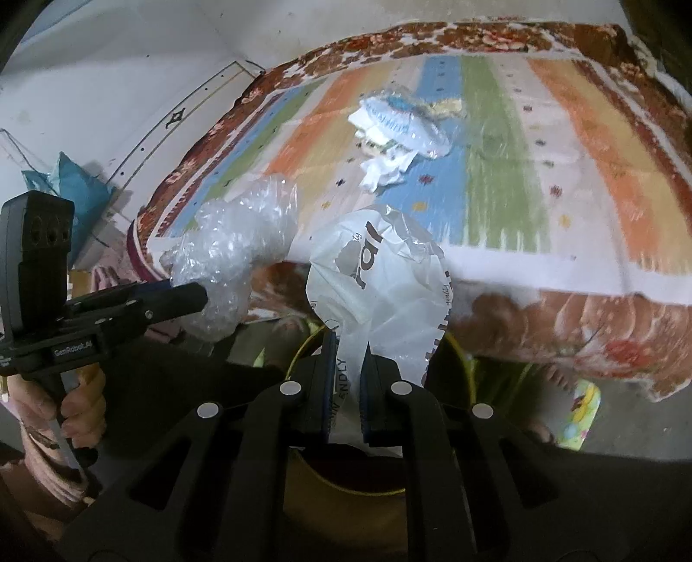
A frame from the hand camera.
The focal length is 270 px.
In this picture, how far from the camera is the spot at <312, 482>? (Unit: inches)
About 11.3 in
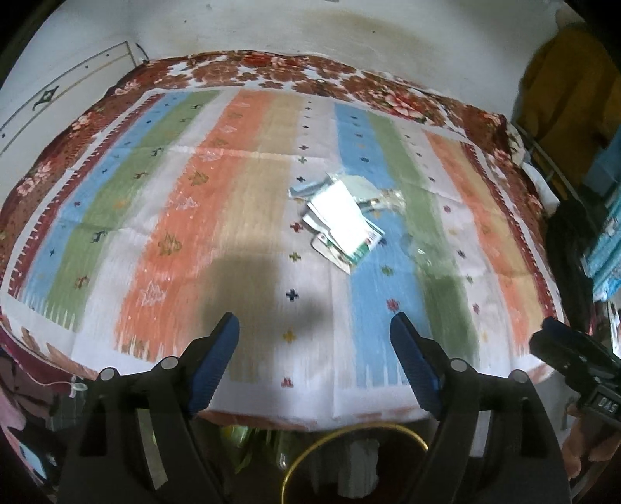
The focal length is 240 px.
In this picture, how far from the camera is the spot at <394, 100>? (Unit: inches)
About 30.7 in
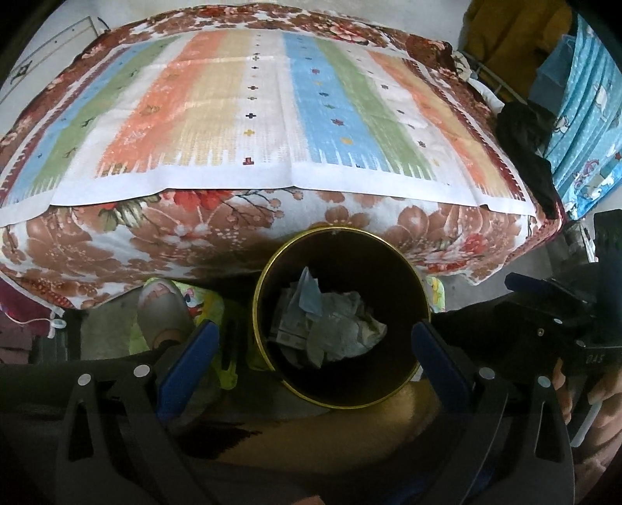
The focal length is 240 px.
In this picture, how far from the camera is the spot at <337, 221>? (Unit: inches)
About 12.9 in
